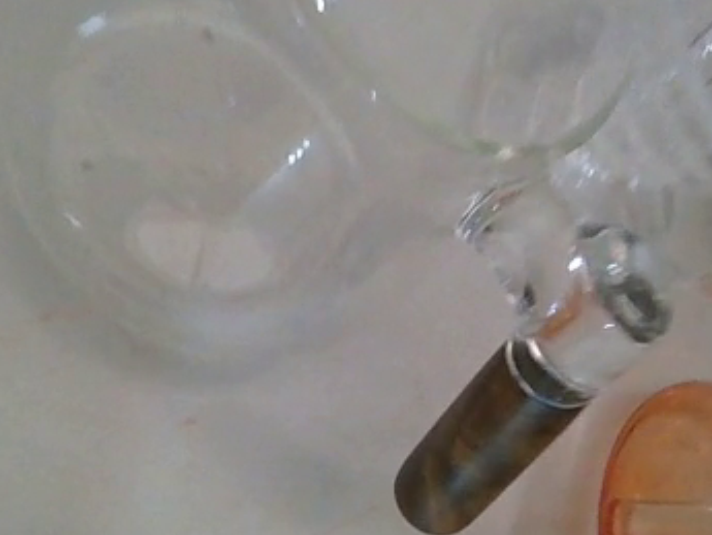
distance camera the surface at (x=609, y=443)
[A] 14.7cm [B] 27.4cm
[B]
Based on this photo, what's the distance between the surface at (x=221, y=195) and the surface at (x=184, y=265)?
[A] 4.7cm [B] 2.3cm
[B]
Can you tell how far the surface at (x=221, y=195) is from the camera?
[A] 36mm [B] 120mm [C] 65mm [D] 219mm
[D]
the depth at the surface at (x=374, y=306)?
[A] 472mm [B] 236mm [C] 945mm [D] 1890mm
[B]
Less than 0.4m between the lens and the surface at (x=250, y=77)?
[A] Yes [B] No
[A]
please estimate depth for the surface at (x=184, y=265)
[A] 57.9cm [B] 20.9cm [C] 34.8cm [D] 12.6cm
[B]
